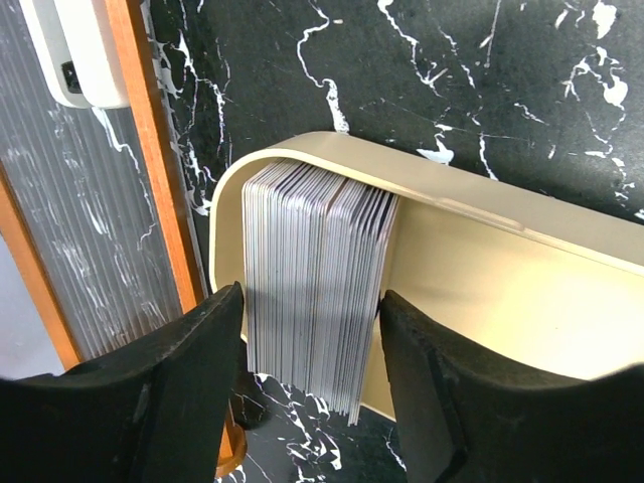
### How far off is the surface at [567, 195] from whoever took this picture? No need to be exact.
roughly 14 centimetres

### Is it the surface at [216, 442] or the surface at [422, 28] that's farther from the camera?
the surface at [422, 28]

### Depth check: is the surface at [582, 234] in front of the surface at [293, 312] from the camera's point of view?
yes

